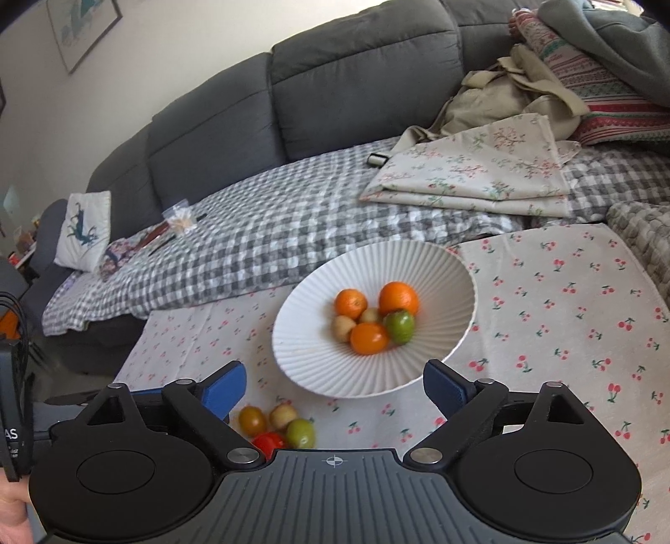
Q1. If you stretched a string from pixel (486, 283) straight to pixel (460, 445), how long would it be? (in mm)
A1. About 303 mm.

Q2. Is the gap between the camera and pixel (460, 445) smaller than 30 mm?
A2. No.

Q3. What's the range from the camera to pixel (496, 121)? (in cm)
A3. 47.4 cm or so.

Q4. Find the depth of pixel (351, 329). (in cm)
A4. Close to 32.3 cm.

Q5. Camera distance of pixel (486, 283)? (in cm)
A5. The camera is 32.4 cm from pixel (486, 283).

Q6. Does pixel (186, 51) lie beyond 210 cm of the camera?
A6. No.

